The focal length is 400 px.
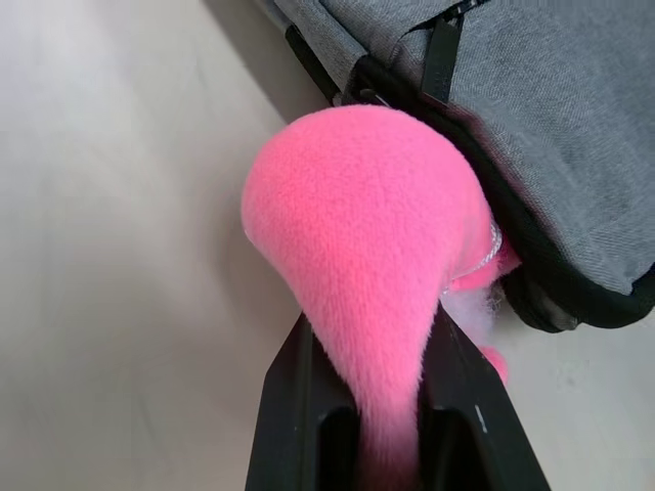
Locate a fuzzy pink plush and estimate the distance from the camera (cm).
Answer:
(368, 216), 6.5 cm

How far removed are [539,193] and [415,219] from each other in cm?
5.6

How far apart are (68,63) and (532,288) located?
0.531 ft

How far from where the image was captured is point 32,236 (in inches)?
4.44

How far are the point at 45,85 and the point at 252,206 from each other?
9.8cm

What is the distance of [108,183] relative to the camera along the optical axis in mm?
122

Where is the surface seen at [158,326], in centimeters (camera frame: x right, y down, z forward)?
(-4.8, 2.3, 11.4)

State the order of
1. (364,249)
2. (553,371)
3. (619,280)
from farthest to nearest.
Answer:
(553,371)
(619,280)
(364,249)

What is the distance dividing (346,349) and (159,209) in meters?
0.088

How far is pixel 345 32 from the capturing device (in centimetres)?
11.7

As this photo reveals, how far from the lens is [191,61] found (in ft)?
0.463

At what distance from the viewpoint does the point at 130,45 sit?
0.447ft

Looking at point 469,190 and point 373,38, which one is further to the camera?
point 373,38

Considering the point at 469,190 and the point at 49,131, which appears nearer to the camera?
the point at 469,190

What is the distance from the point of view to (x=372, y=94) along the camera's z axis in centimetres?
11.7

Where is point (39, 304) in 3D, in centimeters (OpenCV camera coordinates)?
(-7.9, 1.6, 10.9)

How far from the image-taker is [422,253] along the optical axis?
0.213 ft

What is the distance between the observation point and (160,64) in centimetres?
13.8
